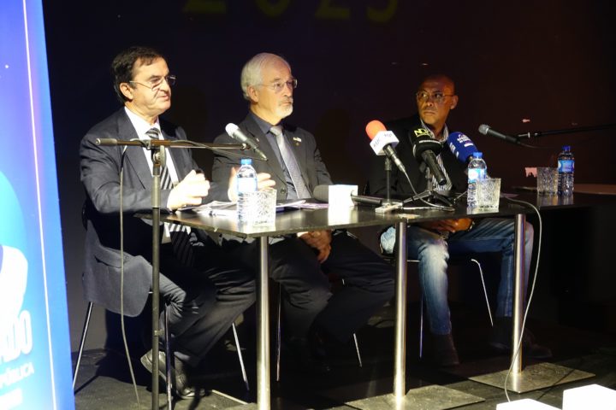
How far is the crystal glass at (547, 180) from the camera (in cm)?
484.1
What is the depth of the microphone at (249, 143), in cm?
391.6
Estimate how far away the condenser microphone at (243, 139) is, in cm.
391.6
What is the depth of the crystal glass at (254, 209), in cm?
355.5
